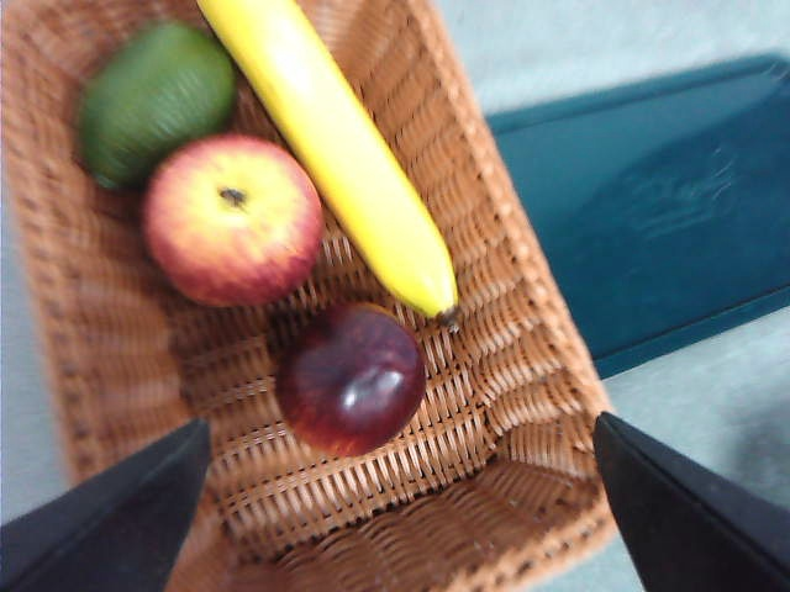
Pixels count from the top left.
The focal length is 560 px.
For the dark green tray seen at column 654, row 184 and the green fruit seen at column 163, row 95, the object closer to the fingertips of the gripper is the green fruit.
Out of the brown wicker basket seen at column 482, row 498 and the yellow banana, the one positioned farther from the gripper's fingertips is the yellow banana.
